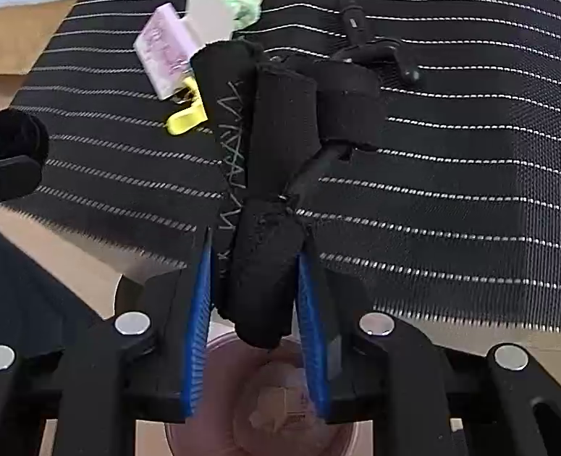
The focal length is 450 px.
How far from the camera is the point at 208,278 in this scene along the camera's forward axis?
101 mm

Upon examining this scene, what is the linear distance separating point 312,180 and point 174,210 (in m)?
0.143

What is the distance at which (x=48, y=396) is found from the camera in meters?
0.069

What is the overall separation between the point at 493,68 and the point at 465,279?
4.85 inches

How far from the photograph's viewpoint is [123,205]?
0.244 metres

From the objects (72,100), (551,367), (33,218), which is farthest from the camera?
(551,367)

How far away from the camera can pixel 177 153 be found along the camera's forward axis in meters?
0.250

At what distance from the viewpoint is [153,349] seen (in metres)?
0.080

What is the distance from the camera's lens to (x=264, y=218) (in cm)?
10.8

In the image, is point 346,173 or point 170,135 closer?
point 346,173

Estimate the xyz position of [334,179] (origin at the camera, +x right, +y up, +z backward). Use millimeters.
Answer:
(28, 24, -224)

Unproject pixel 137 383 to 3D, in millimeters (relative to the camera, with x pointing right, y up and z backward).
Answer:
(-24, -29, -74)

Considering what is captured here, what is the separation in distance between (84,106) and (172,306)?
9.60 inches

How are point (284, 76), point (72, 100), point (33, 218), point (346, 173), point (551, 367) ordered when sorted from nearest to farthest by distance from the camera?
1. point (284, 76)
2. point (346, 173)
3. point (33, 218)
4. point (72, 100)
5. point (551, 367)

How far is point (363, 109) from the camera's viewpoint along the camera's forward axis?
10.9 cm

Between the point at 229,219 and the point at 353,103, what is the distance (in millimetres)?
43

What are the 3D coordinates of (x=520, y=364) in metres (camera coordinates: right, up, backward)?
(0.044, -0.027, -0.071)

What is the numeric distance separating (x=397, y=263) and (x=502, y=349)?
130mm

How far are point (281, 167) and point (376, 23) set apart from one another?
200 mm

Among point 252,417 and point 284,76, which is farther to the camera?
point 252,417

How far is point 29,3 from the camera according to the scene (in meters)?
0.583

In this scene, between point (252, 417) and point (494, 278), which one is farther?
point (252, 417)

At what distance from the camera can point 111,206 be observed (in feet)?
0.806
